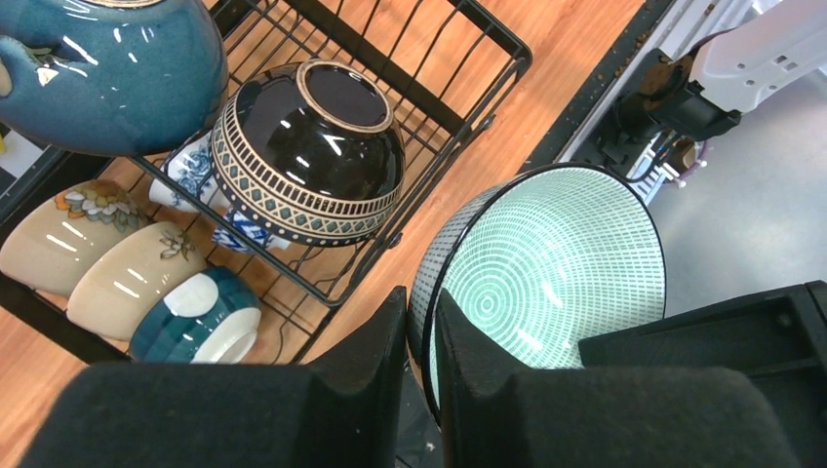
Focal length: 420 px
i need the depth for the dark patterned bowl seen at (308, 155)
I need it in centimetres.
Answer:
20 cm from the camera.
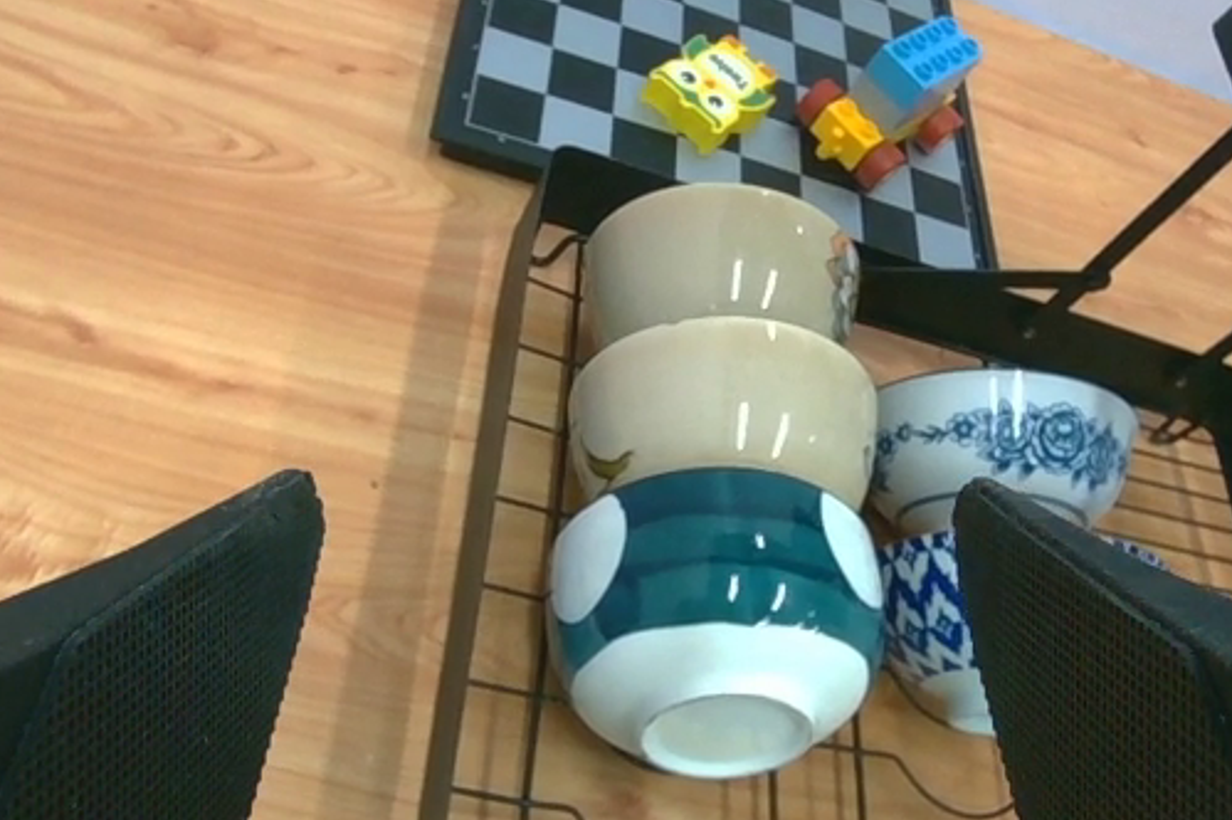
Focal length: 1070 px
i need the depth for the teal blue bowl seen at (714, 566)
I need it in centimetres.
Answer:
31 cm from the camera.
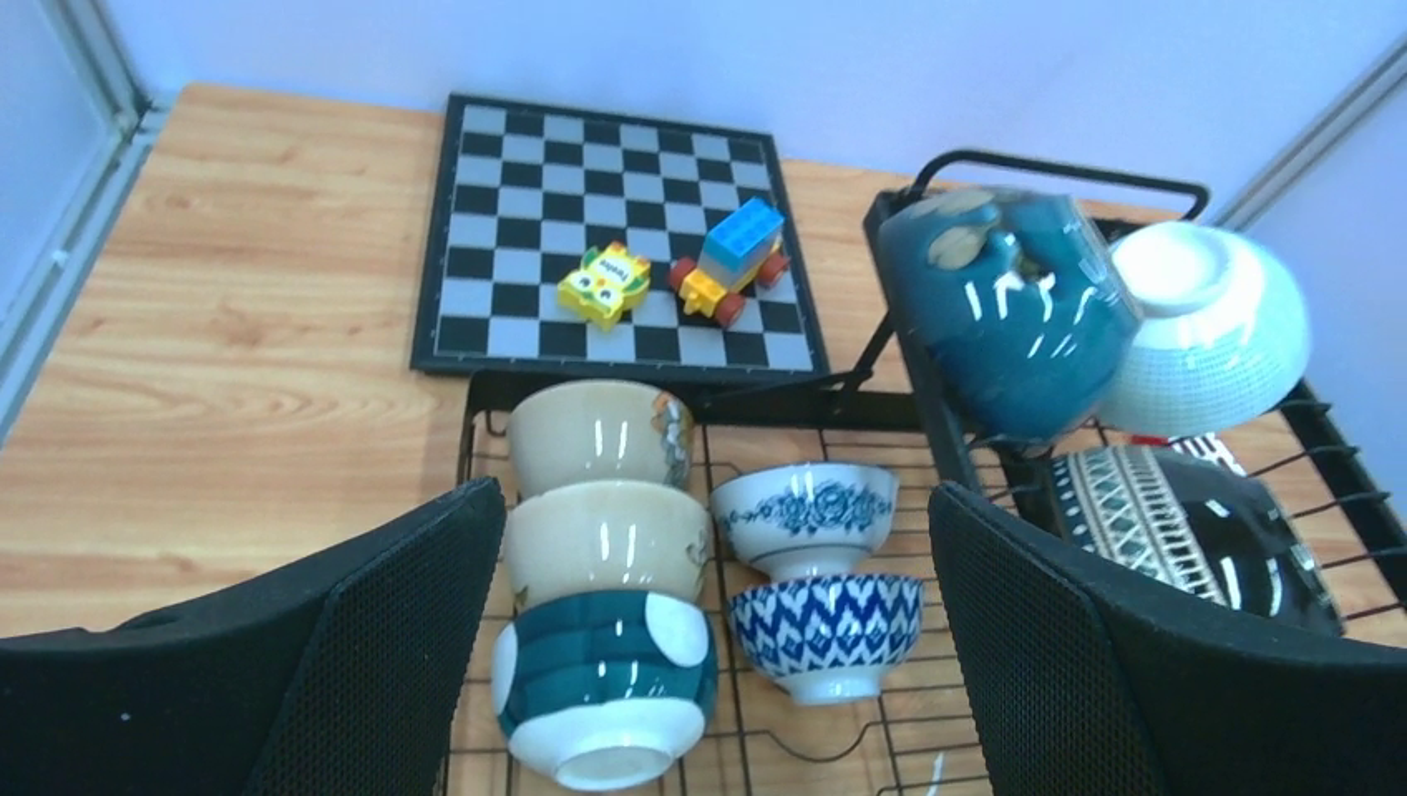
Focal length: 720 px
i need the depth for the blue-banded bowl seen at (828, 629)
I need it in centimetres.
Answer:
36 cm from the camera.
